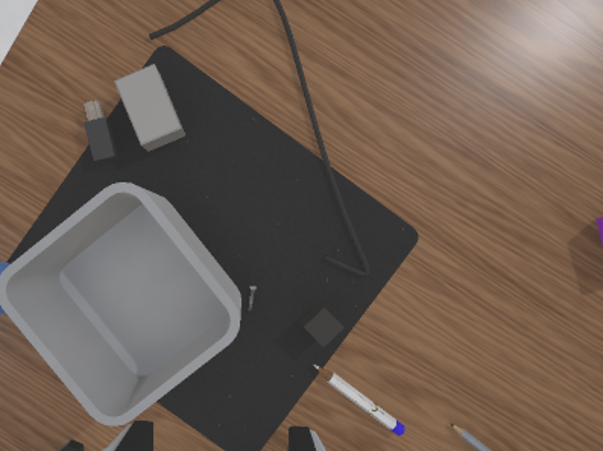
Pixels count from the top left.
[request] Tell me the distance from the camera to the cube at (321, 325). Answer in centimetres. Digits only.
[reply] 32.6
[request] Tell me the distance from the camera to the surface at (380, 336). Answer in centimetres. Digits only.
[reply] 35.7
[request] Tell me the distance from the camera to the pencil at (362, 401). Answer in centimetres. Digits only.
[reply] 34.4
[request] Tell me the distance from the camera to the surface at (447, 79). Answer in centimetres. Digits only.
[reply] 36.9
